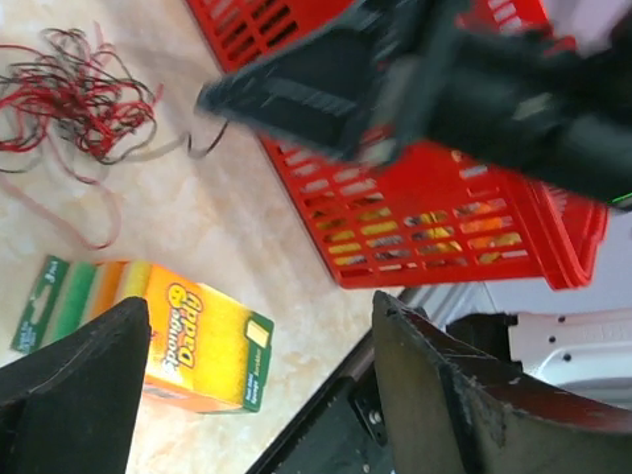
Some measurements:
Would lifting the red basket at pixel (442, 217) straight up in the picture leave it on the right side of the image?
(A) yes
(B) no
(A)
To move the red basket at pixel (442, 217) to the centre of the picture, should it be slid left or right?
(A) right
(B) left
(B)
